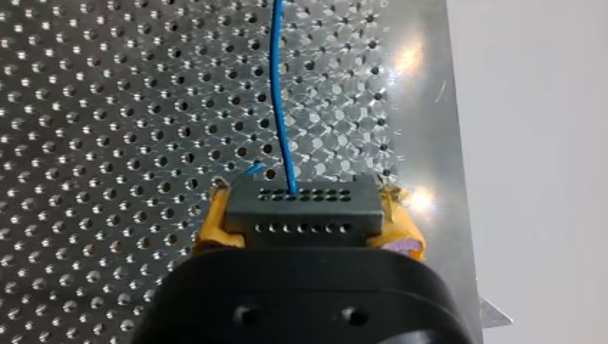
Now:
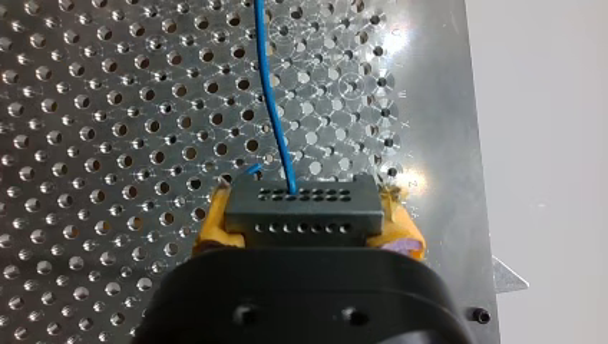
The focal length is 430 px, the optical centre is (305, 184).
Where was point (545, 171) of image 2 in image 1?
[527, 221]
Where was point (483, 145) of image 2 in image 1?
[472, 199]
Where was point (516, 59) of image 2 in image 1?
[500, 126]
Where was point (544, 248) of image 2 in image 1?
[527, 289]
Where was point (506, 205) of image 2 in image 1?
[493, 251]
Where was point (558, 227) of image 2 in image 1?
[539, 270]
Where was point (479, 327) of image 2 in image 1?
out of view
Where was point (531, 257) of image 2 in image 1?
[516, 296]
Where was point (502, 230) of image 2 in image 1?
[490, 272]
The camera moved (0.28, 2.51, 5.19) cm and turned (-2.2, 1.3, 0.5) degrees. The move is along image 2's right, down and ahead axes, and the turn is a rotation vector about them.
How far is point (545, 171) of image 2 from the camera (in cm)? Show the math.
Match in image 1: (527, 221)
Lens distortion: small
With the camera's turn undone = (527, 221) rotated by (2.2, -1.3, -0.5) degrees = (514, 202)
Parallax in x = 514 - 545 = -31 px
Pixels from centre = 514 - 305 = 209 px
Depth = (focal length · move right - pixels from centre · move ahead) / parallax = (430 · 0.28 - 209 · 5.19) / (-31) = (120.4 - 1084.71) / (-31) = -964.31 / (-31) = 31.1 cm
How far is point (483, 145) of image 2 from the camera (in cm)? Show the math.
Match in image 1: (472, 199)
Lens distortion: small
With the camera's turn undone = (472, 199) rotated by (2.2, -1.3, -0.5) degrees = (461, 181)
Parallax in y = 181 - 145 = 36 px
Pixels from centre = 181 - 184 = -3 px
Depth = (focal length · move down - pixels from centre · move ahead) / parallax = (430 · 2.51 - (-3) · 5.19) / 36 = (1079.3 - (-15.57)) / 36 = 1094.87 / 36 = 30.4 cm
